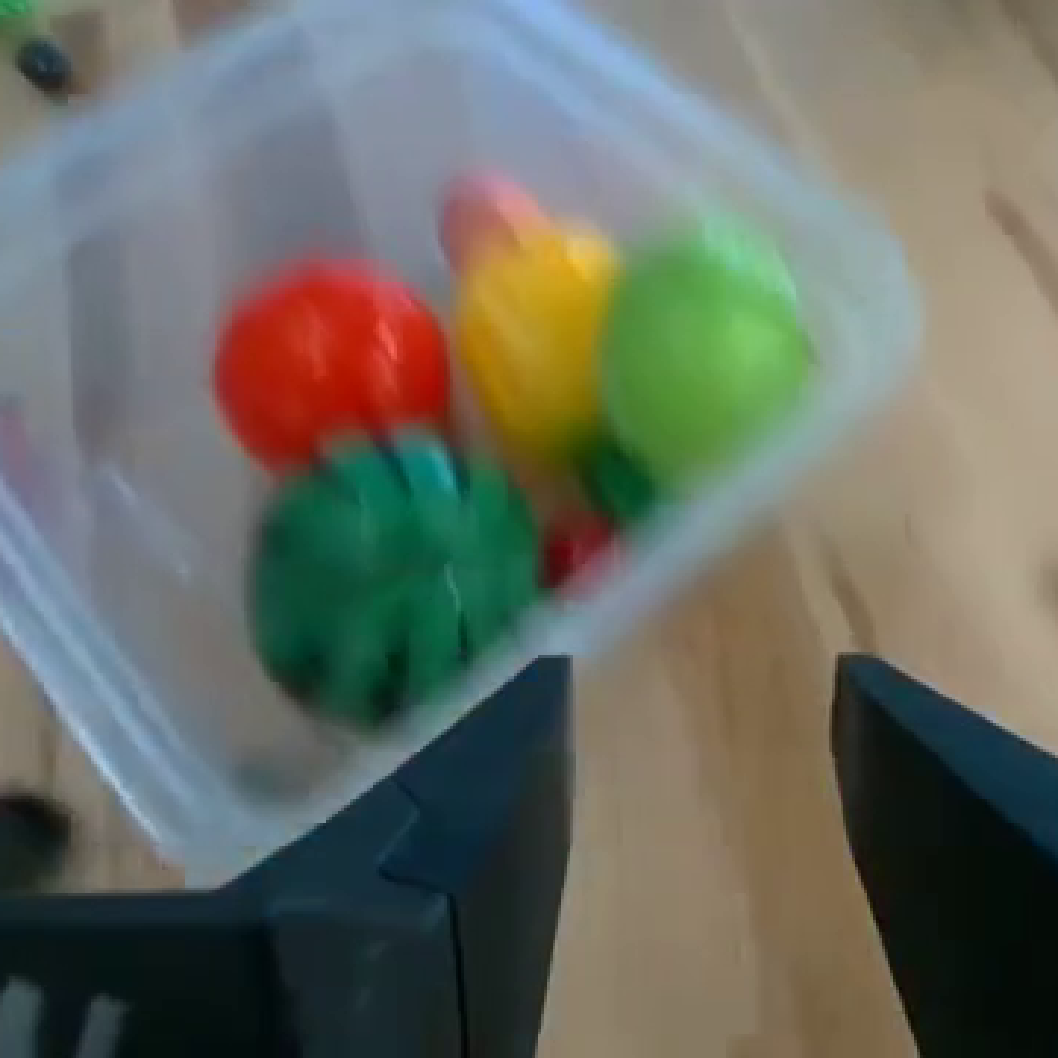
[request] Would the red ball at (x=330, y=351) go between two walls 10 centimetres apart? Yes or no?
[reply] Yes
